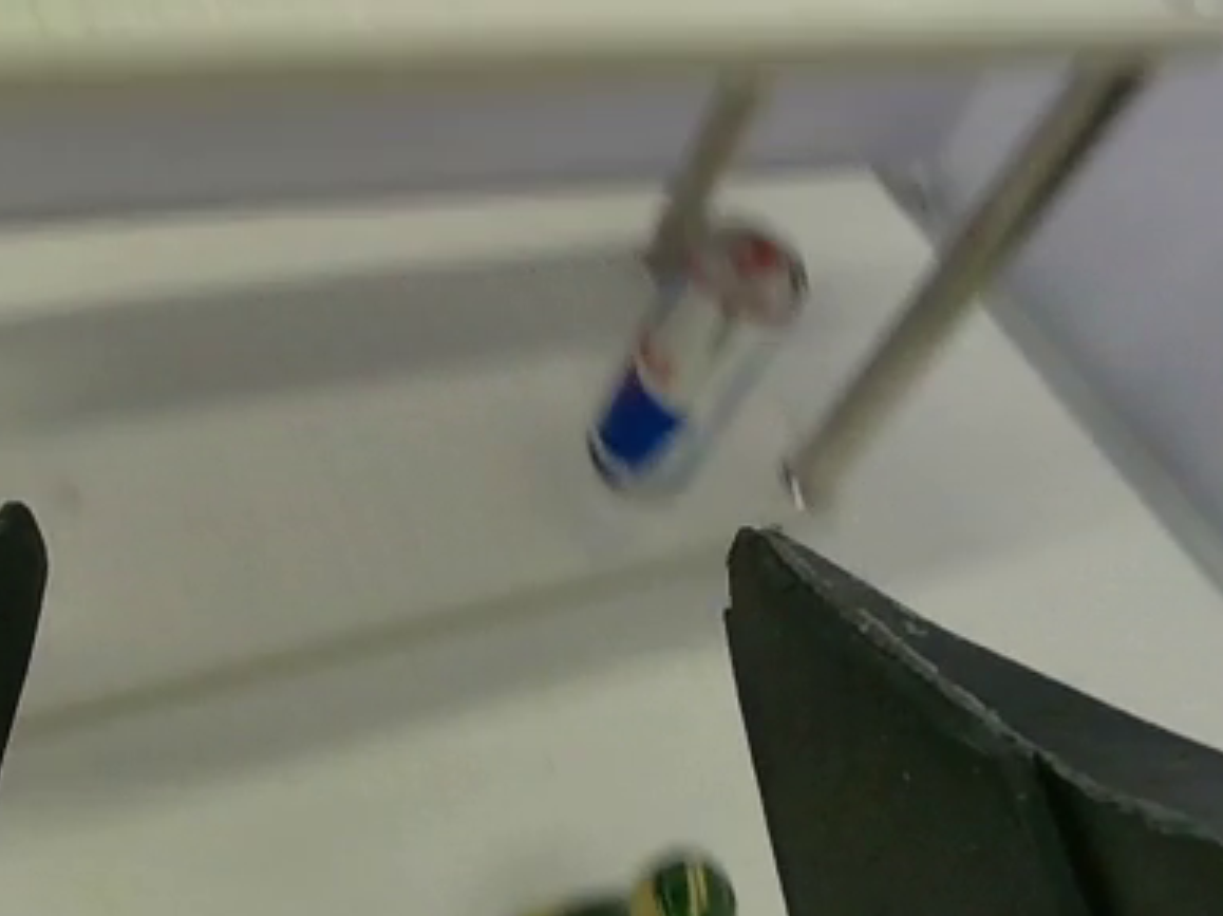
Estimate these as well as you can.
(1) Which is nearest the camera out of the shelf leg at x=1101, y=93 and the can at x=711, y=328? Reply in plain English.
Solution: In the comparison between the shelf leg at x=1101, y=93 and the can at x=711, y=328, the closer to the camera is the shelf leg.
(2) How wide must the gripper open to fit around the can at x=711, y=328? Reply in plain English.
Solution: Edge to edge, the can at x=711, y=328 spans 2.0 inches.
